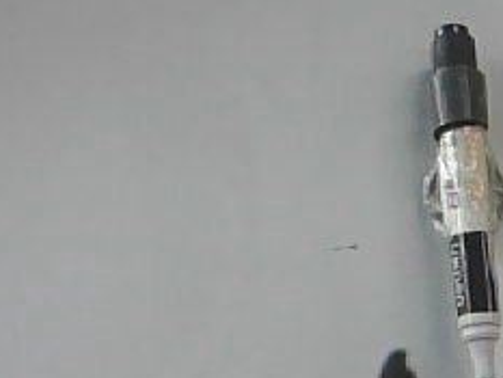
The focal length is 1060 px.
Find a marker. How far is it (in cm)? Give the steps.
Position in the image: (465, 184)
Endpoints: (464, 27), (464, 338)
Span in pixels = 338 - 27 = 311 px
Physical span ≈ 11.4 cm
Depth = focal length · physical span / span in pixels = 1060 · 11.4 / 311 = 38.9 cm
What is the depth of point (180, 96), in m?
0.404
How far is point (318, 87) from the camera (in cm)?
40.3
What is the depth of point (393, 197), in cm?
39.2
